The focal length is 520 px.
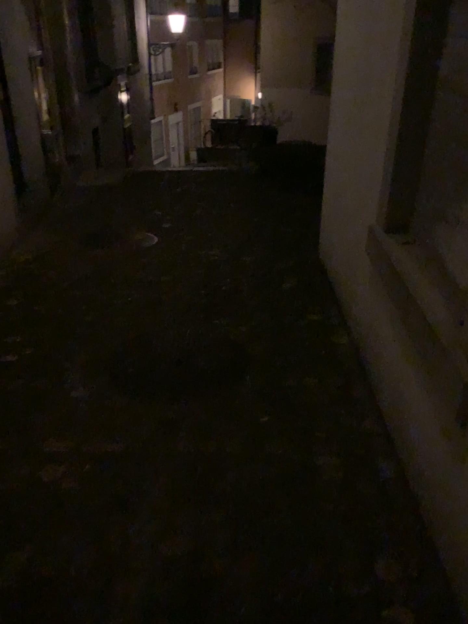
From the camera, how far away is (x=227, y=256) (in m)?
4.18

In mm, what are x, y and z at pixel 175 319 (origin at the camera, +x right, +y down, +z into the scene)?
(-341, 84, 3057)

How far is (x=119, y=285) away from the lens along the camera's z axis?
3.53m

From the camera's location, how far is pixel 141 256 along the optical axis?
4141mm

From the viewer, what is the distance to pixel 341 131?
3.03 meters

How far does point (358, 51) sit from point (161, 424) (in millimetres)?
2140

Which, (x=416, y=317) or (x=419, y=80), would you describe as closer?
(x=416, y=317)

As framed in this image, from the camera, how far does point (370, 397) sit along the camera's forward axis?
230cm

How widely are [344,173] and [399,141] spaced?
100 centimetres

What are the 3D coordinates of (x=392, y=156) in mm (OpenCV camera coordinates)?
(643, -602, 2078)

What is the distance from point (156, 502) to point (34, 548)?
0.40m

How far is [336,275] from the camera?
317 cm

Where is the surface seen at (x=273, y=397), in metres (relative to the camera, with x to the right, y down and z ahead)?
(0.18, 0.42, 2.35)

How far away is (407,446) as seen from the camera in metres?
1.75

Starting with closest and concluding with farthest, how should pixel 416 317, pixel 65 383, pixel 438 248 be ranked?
pixel 416 317
pixel 438 248
pixel 65 383

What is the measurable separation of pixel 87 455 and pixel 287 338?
128cm

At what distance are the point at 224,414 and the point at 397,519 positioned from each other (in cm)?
83

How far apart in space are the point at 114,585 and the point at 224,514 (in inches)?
15.9

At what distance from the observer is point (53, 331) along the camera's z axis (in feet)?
9.45

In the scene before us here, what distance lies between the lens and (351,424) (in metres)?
2.15

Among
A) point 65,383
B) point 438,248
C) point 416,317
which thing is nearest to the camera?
point 416,317
